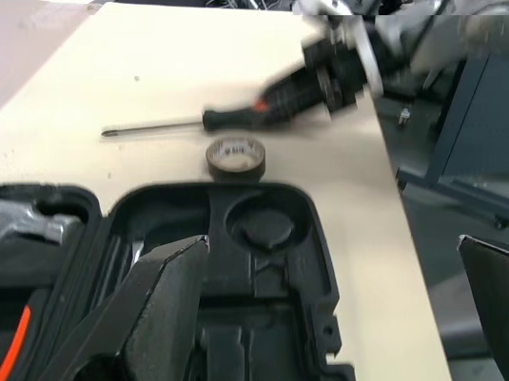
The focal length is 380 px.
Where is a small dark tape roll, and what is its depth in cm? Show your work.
Position in the image: (235, 159)
Edge pixels: (206, 159), (264, 159)
Span in the image = 264 − 206 = 58 px
Real span ≈ 4.8 cm
Depth = focal length × real span ÷ span in the image = 380 × 4.8 ÷ 58 = 31.4 cm
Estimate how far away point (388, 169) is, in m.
0.336
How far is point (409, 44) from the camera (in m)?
0.317
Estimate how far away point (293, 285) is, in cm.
22.3
